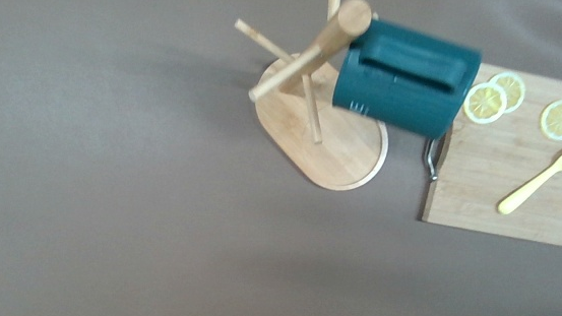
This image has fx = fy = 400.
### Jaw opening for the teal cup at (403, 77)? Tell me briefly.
The teal cup at (403, 77) has a width of 9.5 cm.

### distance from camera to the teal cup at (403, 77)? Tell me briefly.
The estimated depth of the teal cup at (403, 77) from the camera is 30.3 cm.

